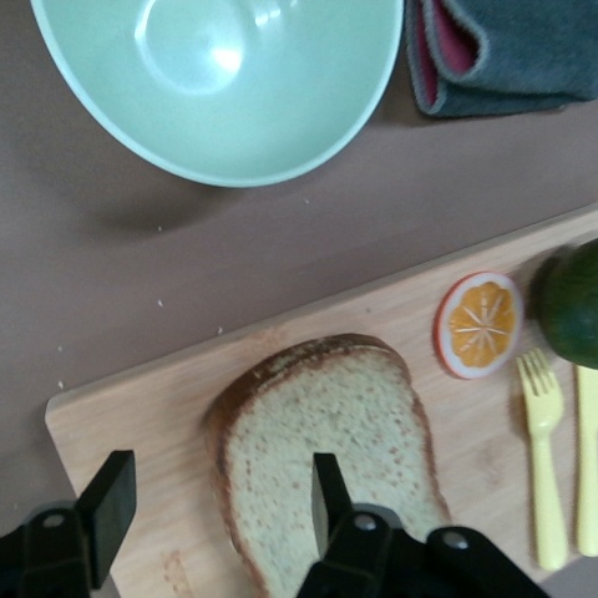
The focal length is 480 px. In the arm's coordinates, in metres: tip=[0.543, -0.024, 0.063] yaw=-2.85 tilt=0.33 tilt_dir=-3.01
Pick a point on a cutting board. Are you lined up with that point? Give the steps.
Cutting board: pixel (146, 410)
Going straight down, the gripper lands at: (192, 413)
Gap right in the picture: about -0.021 m
Gap up in the picture: about 0.004 m
Picture right, in the arm's axes = (cos(yaw), sin(yaw)) = (cos(-2.85), sin(-2.85)) = (-0.958, -0.287)
Picture up, in the arm's axes = (-sin(yaw), cos(yaw)) = (0.287, -0.958)
Move = gap right * picture right + gap up * picture up = -0.021 * (-0.958, -0.287) + 0.004 * (0.287, -0.958) = (0.021, 0.002) m
Goal = tip + move = (0.543, -0.024) + (0.021, 0.002) = (0.564, -0.022) m
Length of the move = sqrt(0.021^2 + 0.002^2) = 0.021 m
Lined up (within 0.02 m)? 0.021 >= 0.02, so no
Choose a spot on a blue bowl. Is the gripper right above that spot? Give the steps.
Blue bowl: pixel (228, 92)
Going straight down, the gripper lands at: (192, 413)
Gap right in the picture: about 0.019 m
Gap up in the picture: about 0.137 m
Picture right, in the arm's axes = (cos(yaw), sin(yaw)) = (cos(-2.85), sin(-2.85)) = (-0.958, -0.287)
Picture up, in the arm's axes = (-sin(yaw), cos(yaw)) = (0.287, -0.958)
Move = gap right * picture right + gap up * picture up = 0.019 * (-0.958, -0.287) + 0.137 * (0.287, -0.958) = (0.021, -0.137) m
Goal = tip + move = (0.543, -0.024) + (0.021, -0.137) = (0.564, -0.161) m
Length of the move = sqrt(0.021^2 + (-0.137)^2) = 0.139 m
Lined up (within 0.02 m)? 0.139 >= 0.02, so no
